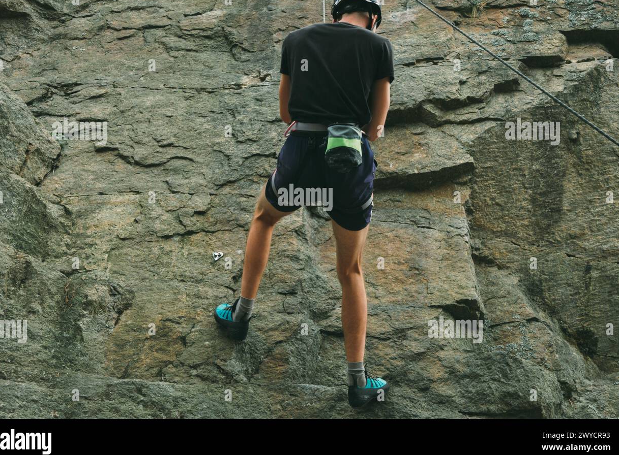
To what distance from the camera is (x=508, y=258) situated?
6.18 meters

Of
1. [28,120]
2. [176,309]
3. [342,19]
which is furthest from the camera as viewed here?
[28,120]

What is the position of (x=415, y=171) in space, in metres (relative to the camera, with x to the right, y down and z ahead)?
(0.92, -0.49, 6.21)

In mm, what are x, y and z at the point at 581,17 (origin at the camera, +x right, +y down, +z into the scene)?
(2729, -2113, 7175)

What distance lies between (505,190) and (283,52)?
2.99 metres

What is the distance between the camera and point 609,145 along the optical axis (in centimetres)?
637

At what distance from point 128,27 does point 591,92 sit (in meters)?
4.83

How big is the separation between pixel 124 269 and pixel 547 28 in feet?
15.6

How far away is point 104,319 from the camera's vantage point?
5020 millimetres

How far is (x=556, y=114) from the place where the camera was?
648 centimetres

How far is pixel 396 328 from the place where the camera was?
522 centimetres

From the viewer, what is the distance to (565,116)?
647cm

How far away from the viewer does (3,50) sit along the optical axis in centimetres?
757

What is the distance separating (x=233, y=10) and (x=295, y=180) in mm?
4413

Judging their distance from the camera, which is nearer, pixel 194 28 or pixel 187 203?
pixel 187 203

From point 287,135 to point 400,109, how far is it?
2547 millimetres

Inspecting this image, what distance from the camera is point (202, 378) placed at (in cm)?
470

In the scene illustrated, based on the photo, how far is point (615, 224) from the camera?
240 inches

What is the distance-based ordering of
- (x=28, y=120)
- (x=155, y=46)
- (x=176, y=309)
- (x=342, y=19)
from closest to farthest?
(x=342, y=19) < (x=176, y=309) < (x=28, y=120) < (x=155, y=46)

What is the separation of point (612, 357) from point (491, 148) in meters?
2.05

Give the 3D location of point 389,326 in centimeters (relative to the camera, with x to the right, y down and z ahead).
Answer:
(58, 72, 524)

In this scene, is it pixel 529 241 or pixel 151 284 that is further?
pixel 529 241
